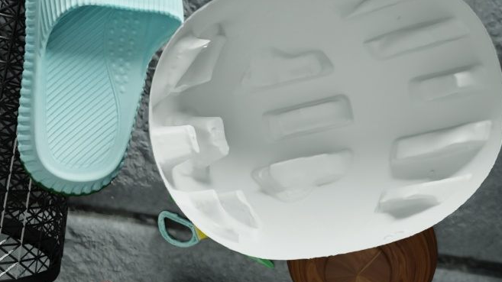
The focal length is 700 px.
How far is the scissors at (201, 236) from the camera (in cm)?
69.2
